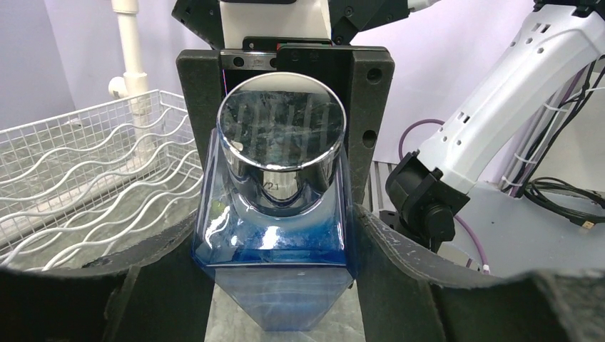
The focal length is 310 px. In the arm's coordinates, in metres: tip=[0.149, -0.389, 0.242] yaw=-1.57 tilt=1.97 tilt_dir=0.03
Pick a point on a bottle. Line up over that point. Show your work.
Bottle: pixel (274, 222)
Where the gripper would land: below the picture
Gap right in the picture ≈ -0.005 m
Gap up in the picture ≈ -0.046 m, ignoring height (the point only appears above the landing spot because of the viewpoint)
Picture right, in the arm's axes = (cos(yaw), sin(yaw)) = (cos(-1.57), sin(-1.57)) = (0.001, -1.000)
Picture up, in the arm's axes = (-sin(yaw), cos(yaw)) = (1.000, 0.001)
Move = gap right · picture right + gap up · picture up = -0.005 · (0.001, -1.000) + (-0.046) · (1.000, 0.001) = (-0.046, 0.005) m
Goal = tip + move = (0.149, -0.389) + (-0.046, 0.005) = (0.103, -0.384) m
Length of the move = √((-0.046)² + 0.005²) = 0.046 m
Already lined up (within 0.02 m)? 0.046 ≥ 0.02, so no
